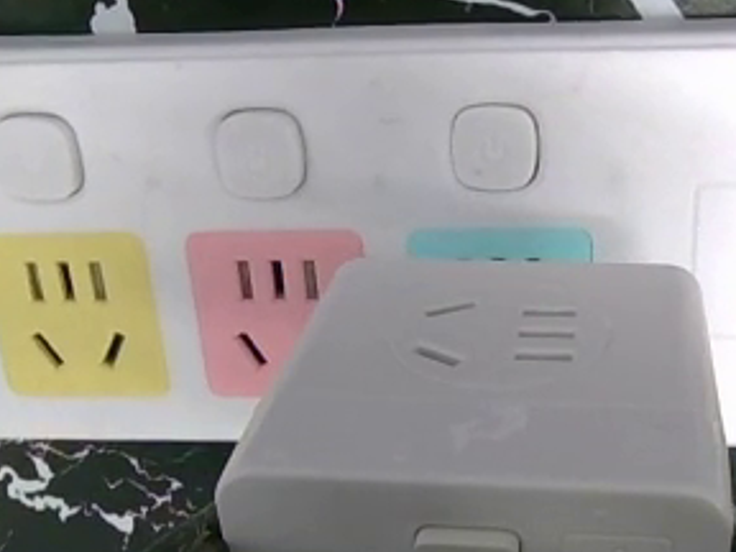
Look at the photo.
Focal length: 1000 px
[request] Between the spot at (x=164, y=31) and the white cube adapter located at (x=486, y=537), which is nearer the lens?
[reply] The white cube adapter located at (x=486, y=537).
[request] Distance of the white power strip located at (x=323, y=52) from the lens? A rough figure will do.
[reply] 18 cm.
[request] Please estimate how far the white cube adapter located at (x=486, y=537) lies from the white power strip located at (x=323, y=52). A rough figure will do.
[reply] 10 cm.
